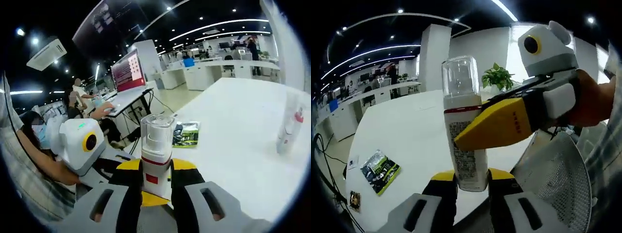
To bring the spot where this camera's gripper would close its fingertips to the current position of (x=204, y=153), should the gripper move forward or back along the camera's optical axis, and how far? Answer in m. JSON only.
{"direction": "forward", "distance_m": 0.158}

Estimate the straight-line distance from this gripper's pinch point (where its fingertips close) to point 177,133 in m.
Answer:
0.310

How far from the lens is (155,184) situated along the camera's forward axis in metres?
0.104

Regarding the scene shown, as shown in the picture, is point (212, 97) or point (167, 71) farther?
point (167, 71)

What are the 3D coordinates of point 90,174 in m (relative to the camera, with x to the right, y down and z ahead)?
(-0.095, 0.086, 0.106)

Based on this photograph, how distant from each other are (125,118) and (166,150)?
6.116ft

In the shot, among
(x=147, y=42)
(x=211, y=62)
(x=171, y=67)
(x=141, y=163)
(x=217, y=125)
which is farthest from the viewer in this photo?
(x=147, y=42)

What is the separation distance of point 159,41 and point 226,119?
582.5cm

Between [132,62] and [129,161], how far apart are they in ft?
1.883

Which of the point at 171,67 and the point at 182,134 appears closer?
the point at 182,134

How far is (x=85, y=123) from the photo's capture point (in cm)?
11.0

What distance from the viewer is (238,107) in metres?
0.403

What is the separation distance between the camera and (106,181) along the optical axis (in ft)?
0.354

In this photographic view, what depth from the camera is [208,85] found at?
244.9 cm

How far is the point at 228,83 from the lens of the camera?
71.1 cm

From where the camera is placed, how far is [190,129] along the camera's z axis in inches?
16.22

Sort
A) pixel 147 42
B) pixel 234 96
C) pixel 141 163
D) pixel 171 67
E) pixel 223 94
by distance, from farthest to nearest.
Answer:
pixel 147 42 > pixel 171 67 > pixel 223 94 > pixel 234 96 > pixel 141 163

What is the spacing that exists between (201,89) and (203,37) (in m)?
4.288

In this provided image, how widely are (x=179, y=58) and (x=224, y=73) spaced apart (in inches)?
103.48

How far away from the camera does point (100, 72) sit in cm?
415.6

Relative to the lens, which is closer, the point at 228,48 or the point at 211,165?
the point at 211,165

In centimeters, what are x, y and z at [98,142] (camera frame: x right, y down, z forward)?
(-8.4, 4.1, 12.8)

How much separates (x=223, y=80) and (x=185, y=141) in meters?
0.839

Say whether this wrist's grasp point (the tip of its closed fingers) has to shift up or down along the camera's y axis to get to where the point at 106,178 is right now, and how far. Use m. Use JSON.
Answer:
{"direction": "down", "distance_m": 0.036}

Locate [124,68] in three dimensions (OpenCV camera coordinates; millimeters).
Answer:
(-208, -298, 597)

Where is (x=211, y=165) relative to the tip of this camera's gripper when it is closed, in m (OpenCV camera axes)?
(0.146, 0.092, 0.111)

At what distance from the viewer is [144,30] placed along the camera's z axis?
3133 millimetres
